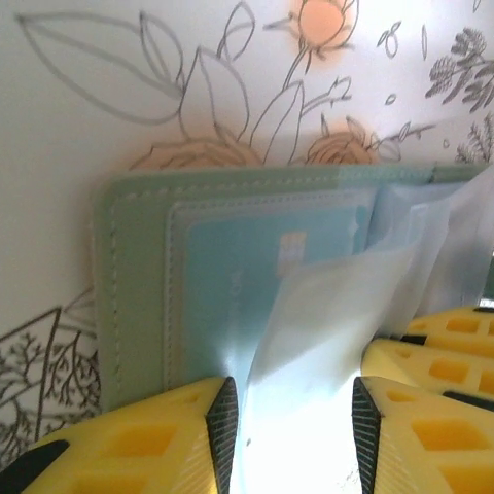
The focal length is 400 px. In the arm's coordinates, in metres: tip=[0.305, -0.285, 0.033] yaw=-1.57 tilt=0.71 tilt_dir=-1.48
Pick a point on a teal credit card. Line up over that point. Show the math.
Teal credit card: pixel (238, 259)
Spot straight below the gripper: (265, 370)
Gap right in the picture ≈ -0.005 m
Gap up in the picture ≈ 0.032 m
Picture right, in the arm's axes = (cos(yaw), sin(yaw)) = (cos(-1.57), sin(-1.57)) = (0.001, -1.000)
Picture up, in the arm's axes = (-sin(yaw), cos(yaw)) = (1.000, 0.001)
Move = gap right × picture right + gap up × picture up = -0.005 × (0.001, -1.000) + 0.032 × (1.000, 0.001) = (0.032, 0.005) m
Target = tip + move = (0.305, -0.285) + (0.032, 0.005) = (0.337, -0.280) m
Length of the move = √(0.032² + 0.005²) = 0.032 m
Lined up before the move (within 0.02 m)? 0.032 ≥ 0.02, so no
